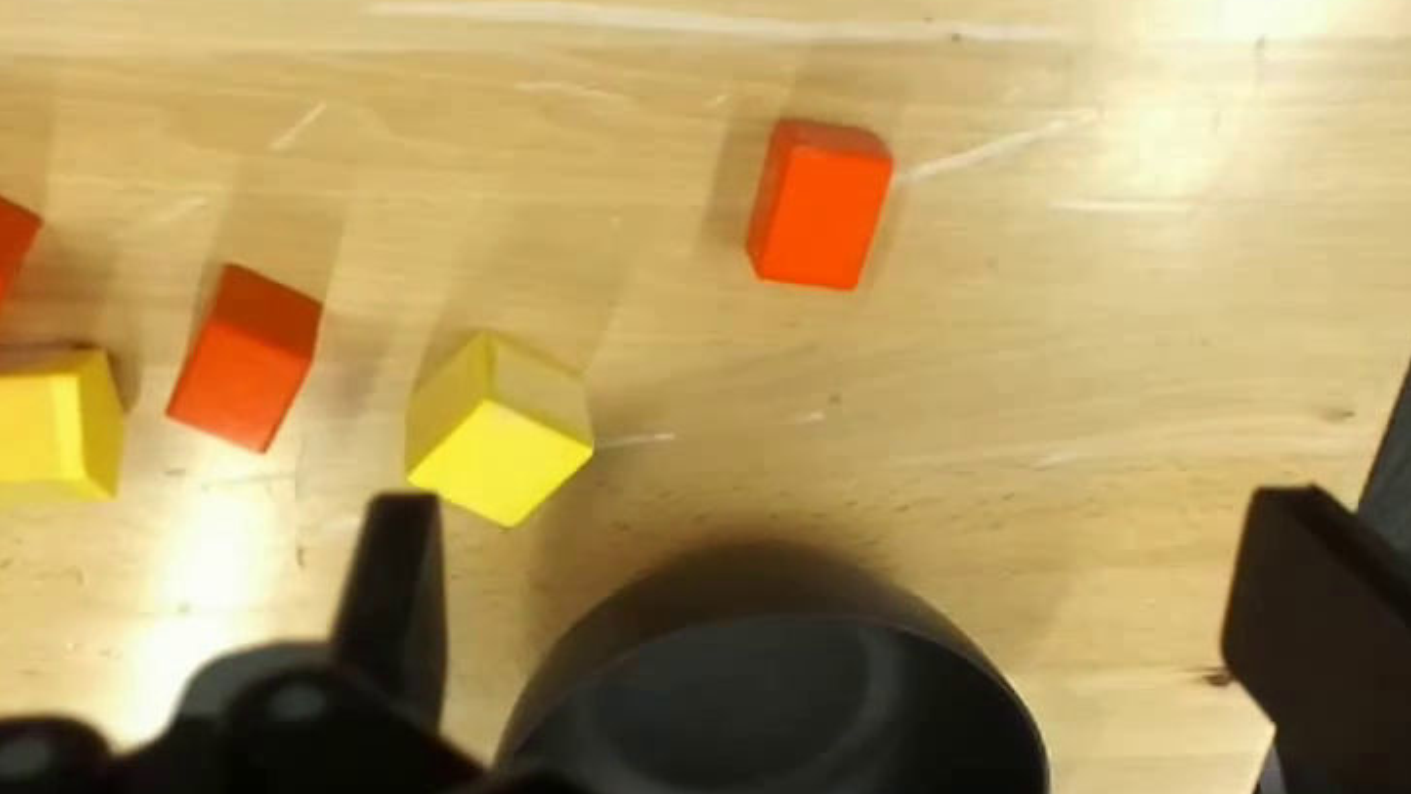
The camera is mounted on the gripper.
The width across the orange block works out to 33 millimetres.
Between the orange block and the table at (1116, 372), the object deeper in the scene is the table.
